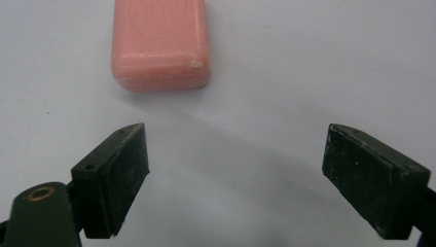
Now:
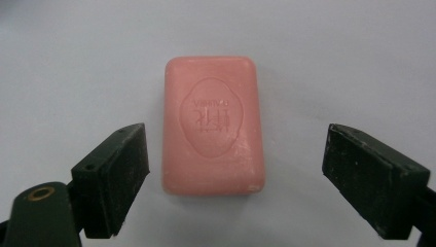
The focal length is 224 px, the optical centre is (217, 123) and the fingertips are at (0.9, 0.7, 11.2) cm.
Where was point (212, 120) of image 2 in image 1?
[157, 11]
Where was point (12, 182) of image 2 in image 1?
out of view
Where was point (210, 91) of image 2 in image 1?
out of view
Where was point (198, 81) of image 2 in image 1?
out of view
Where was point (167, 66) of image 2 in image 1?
out of view
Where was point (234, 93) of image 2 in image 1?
out of view
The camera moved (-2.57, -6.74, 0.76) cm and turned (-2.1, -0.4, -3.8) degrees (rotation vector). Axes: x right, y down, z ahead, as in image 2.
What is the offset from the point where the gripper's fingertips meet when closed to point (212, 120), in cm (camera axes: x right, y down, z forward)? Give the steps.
In image 1: (157, 11)
Lens distortion: small
Corrected for the turn = (157, 11) rotated by (2.1, 0.4, 3.8) degrees = (165, -3)
Parallax in y = -3 - 120 = -123 px
Pixels from centre = -3 - 123 = -126 px
Depth = (focal length * move down - pixels from centre * move ahead) / parallax = (224 * (-6.74) - (-126) * 0.76) / (-123) = (-1509.76 - (-95.76)) / (-123) = -1414 / (-123) = 11.5 cm
Right of the camera = (x - centre x) * depth / focal length = (212 - 217) * 11.5 / 224 = -0.3 cm
Down from the camera = (y - centre y) * depth / focal length = (120 - 123) * 11.5 / 224 = -0.2 cm
Offset = (right, down, depth) - fingertips = (-0.3, -0.2, 11.5) - (0.9, 0.7, 11.2) = (-1.2, -0.9, 0.3) cm
If I closed now, would that point be between the fingertips? maybe
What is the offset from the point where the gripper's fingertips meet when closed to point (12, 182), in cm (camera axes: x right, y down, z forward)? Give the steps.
In image 1: out of view, so can't triangulate
Depth: about 13.4 cm
Right of the camera = (x - centre x) * depth / focal length = (12 - 217) * 13.4 / 224 = -12.3 cm
Down from the camera = (y - centre y) * depth / focal length = (182 - 123) * 13.4 / 224 = 3.5 cm
Offset = (right, down, depth) - fingertips = (-12.3, 3.5, 13.4) - (0.9, 0.7, 11.2) = (-13.2, 2.8, 2.2) cm
If I closed now, would that point be between the fingertips? no
